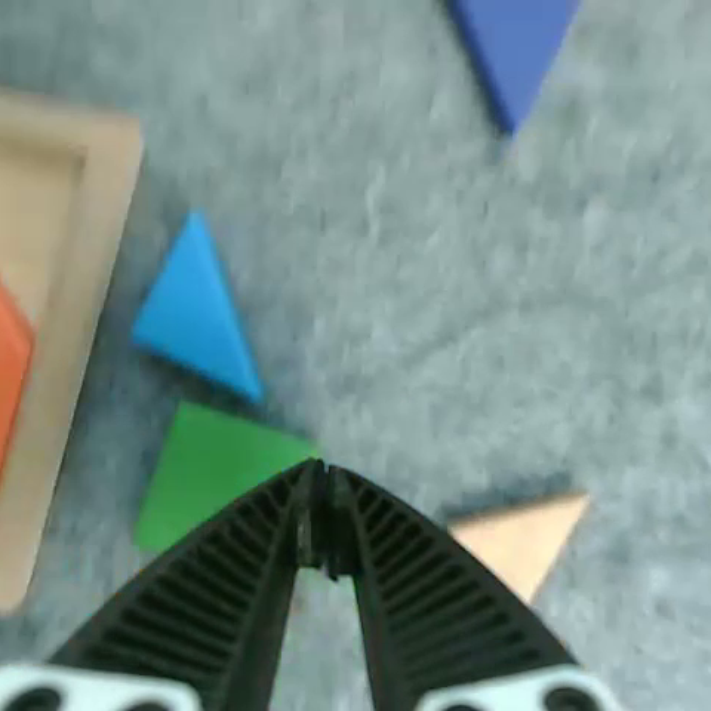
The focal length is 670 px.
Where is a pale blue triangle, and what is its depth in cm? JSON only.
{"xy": [190, 325], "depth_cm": 15.7}
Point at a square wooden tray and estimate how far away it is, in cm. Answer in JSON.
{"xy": [31, 174], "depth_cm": 16.6}
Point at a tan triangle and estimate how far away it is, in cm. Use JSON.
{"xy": [519, 544], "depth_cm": 15.4}
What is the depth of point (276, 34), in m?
0.174
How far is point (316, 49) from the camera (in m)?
0.173
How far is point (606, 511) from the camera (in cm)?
16.3
